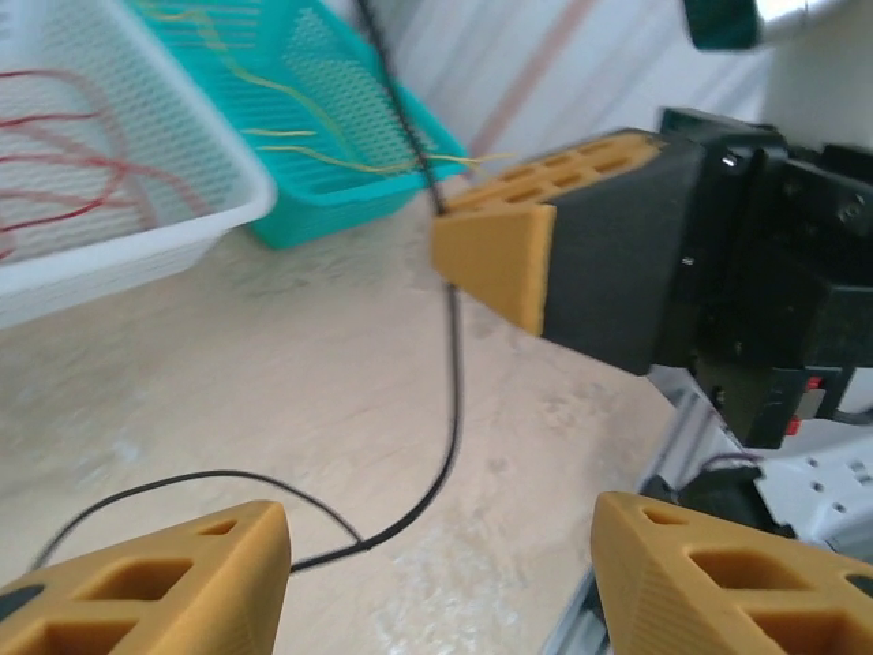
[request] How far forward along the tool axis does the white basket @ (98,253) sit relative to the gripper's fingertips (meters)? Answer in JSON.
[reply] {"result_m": 0.221}
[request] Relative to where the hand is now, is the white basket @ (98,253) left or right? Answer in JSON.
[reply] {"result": "left"}
